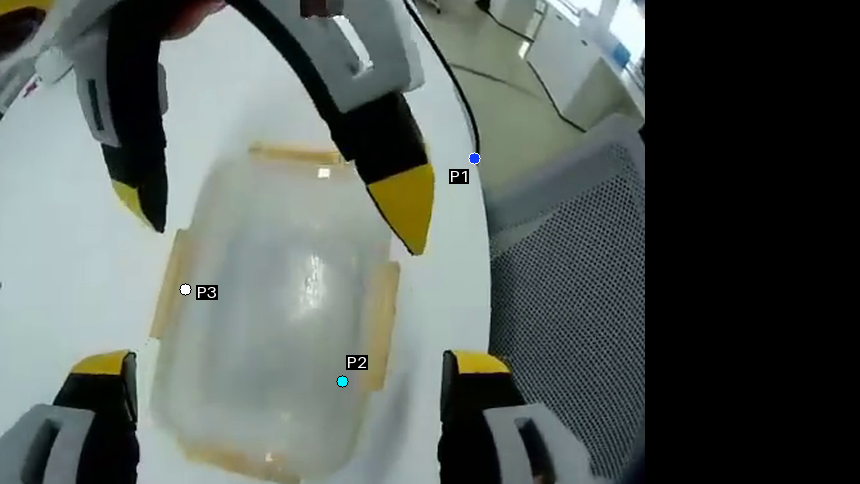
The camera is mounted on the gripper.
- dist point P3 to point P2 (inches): 5.5
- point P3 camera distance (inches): 7.8
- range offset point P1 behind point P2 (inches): 2.7
